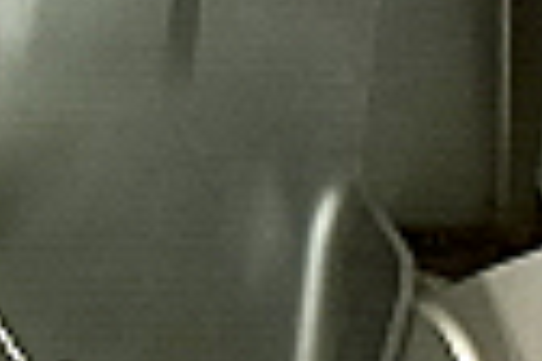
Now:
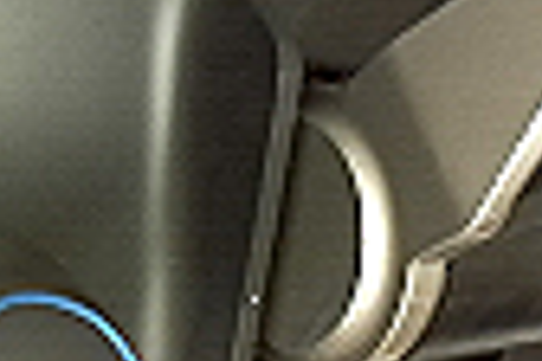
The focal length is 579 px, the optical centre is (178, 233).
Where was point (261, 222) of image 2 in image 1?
out of view
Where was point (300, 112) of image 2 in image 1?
[414, 299]
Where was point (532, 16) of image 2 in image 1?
out of view
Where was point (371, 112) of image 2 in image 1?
[470, 312]
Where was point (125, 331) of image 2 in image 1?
out of view
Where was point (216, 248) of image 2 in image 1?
out of view
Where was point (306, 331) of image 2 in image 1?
out of view
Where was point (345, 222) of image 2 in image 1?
out of view
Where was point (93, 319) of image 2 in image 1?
out of view
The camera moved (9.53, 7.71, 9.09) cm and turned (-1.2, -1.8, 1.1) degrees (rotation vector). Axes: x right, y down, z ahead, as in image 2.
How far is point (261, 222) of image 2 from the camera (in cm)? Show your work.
In image 1: out of view, so can't triangulate
Depth by eye ~ 23.9 cm
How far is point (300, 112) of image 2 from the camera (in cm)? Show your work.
In image 1: (414, 299)
Lens distortion: small
Without the rotation = (414, 299) rotated by (1.2, 1.8, -1.1) degrees = (436, 283)
Disparity in y = 283 - 112 = 171 px
Pixels from centre = 283 - 233 = 50 px
Depth = (focal length * move down - pixels from centre * move ahead) / disparity = (579 * 7.71 - 50 * 9.09) / 171 = (4464.09 - 454.5) / 171 = 4009.59 / 171 = 23.4 cm
